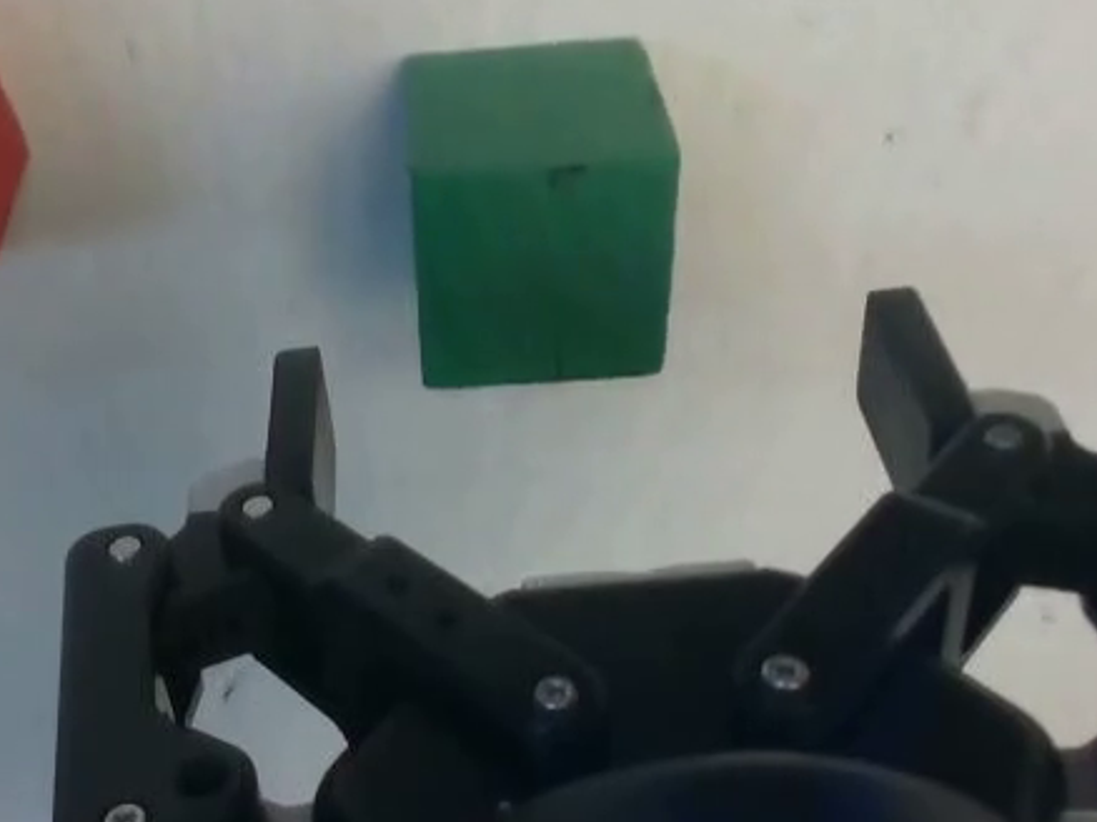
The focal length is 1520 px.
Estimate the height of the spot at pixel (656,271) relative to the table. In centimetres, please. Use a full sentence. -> Measured up from the table, the spot at pixel (656,271) is at 5.1 cm.
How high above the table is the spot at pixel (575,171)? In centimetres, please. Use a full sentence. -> The spot at pixel (575,171) is 5.0 cm above the table.
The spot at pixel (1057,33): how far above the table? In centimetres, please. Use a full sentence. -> Relative to the table, the height of the spot at pixel (1057,33) is 0.0 cm.
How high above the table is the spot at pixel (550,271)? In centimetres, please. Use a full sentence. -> Measured up from the table, the spot at pixel (550,271) is at 5.0 cm.
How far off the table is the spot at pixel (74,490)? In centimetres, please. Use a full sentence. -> The spot at pixel (74,490) is 0.0 cm above the table.
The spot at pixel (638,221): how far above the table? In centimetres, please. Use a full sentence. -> Measured up from the table, the spot at pixel (638,221) is at 5.1 cm.
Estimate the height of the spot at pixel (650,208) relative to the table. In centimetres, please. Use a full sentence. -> Relative to the table, the height of the spot at pixel (650,208) is 5.1 cm.
